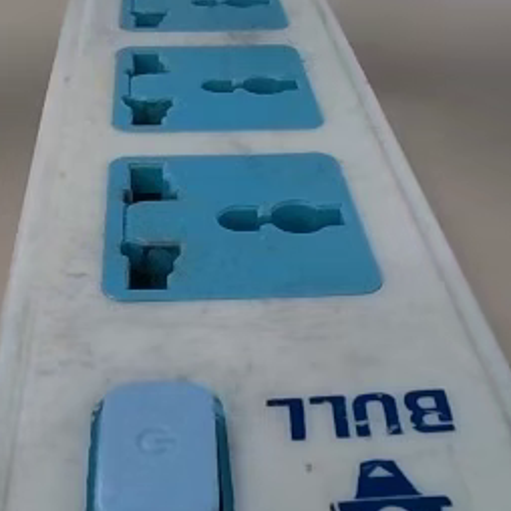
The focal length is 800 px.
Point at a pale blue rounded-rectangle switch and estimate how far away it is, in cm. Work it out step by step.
Position in the image: (157, 495)
Endpoints: (93, 470), (218, 470)
Apparent span = 218 - 93 = 125 px
Physical span ~ 1.0 cm
Depth = focal length * physical span / apparent span = 800 * 1.0 / 125 = 6.4 cm
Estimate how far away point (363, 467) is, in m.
0.069
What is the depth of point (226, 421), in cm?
7.4
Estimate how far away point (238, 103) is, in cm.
12.9
